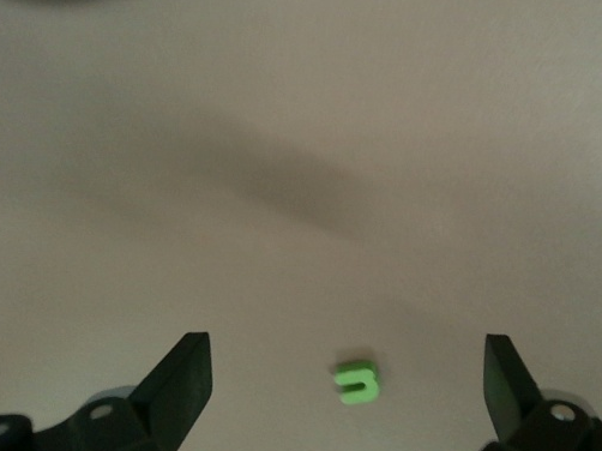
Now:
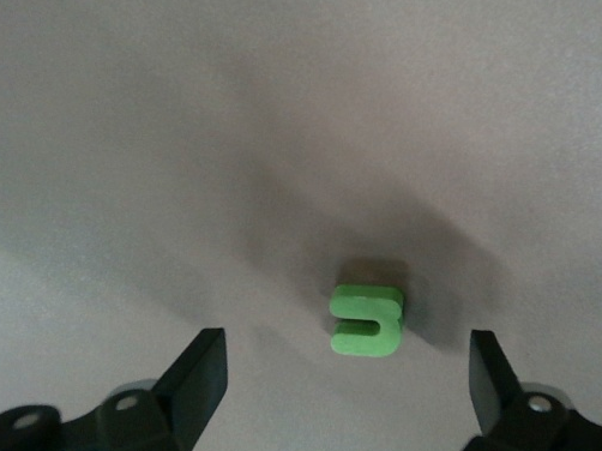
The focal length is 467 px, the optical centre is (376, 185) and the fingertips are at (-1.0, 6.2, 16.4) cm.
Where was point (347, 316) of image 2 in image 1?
[346, 383]
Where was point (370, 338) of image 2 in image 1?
[362, 392]
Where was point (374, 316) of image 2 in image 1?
[361, 379]
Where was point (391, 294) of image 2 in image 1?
[367, 366]
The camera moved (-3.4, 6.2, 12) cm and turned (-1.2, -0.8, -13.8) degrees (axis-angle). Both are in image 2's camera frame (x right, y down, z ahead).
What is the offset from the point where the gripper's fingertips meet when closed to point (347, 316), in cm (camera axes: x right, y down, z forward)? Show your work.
Same point in image 1: (346, 383)
Lens distortion: too large to triangulate
Depth by eye ≈ 15.5 cm
Right of the camera = (x - centre x) * depth / focal length = (347 - 376) * 15.5 / 467 = -1.0 cm
Down from the camera = (y - centre y) * depth / focal length = (316 - 185) * 15.5 / 467 = 4.3 cm
Offset = (right, down, depth) - fingertips = (-1.0, 4.3, 15.5) - (-1.0, 6.2, 16.4) = (0.0, -1.9, -0.9) cm
Between the fingers? no
